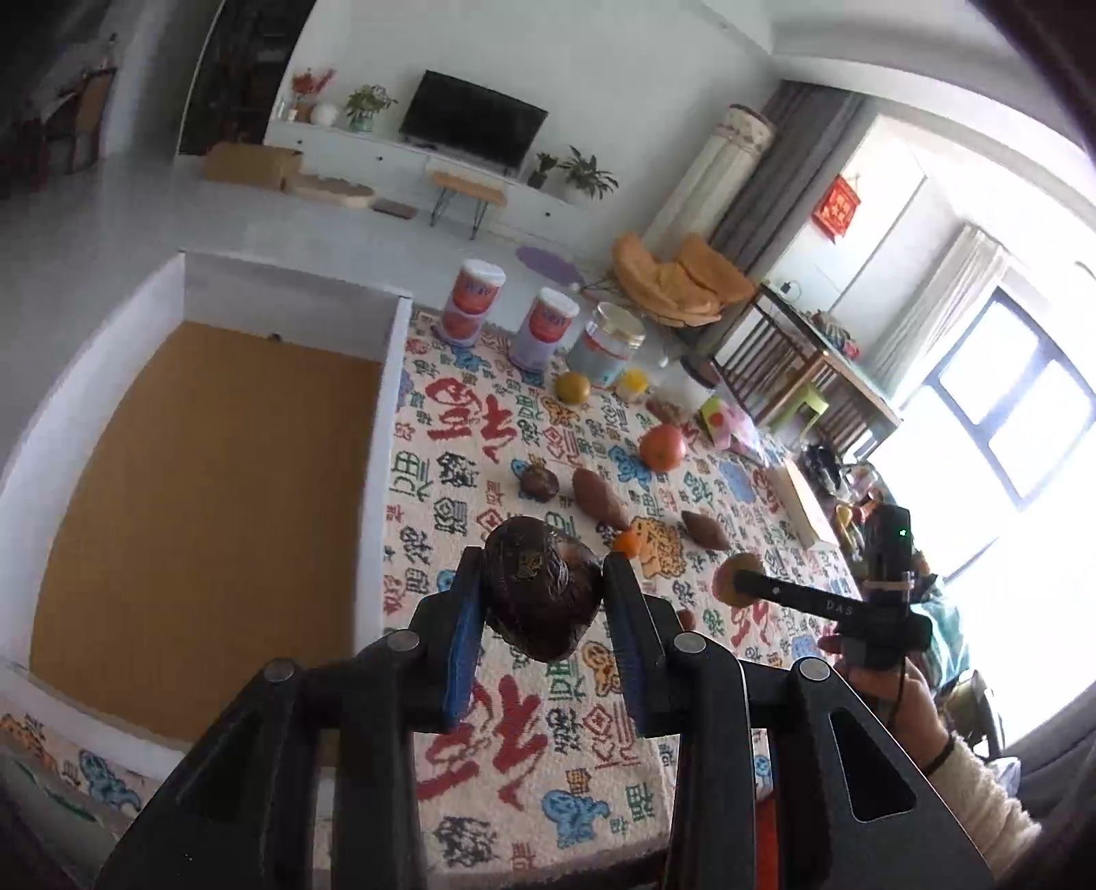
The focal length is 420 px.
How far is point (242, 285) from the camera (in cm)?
37.7
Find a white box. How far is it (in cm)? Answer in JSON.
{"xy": [384, 384], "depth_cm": 34.3}
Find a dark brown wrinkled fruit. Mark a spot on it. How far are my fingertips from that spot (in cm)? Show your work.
Where the fingertips would meet: at (542, 563), depth ~ 13.1 cm
Dark brown wrinkled fruit: at (538, 593), depth ~ 10.5 cm
Ahead = object depth - fingertip depth = 10.5 - 13.1 = -2.6 cm
Right of the fingertips ~ -0.1 cm
Down from the fingertips ~ 0.1 cm
Total distance = sqrt(ahead**2 + right**2 + down**2) = sqrt((-2.6)**2 + (-0.1)**2 + 0.1**2) = 2.6 cm
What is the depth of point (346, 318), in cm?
44.4
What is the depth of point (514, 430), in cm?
54.3
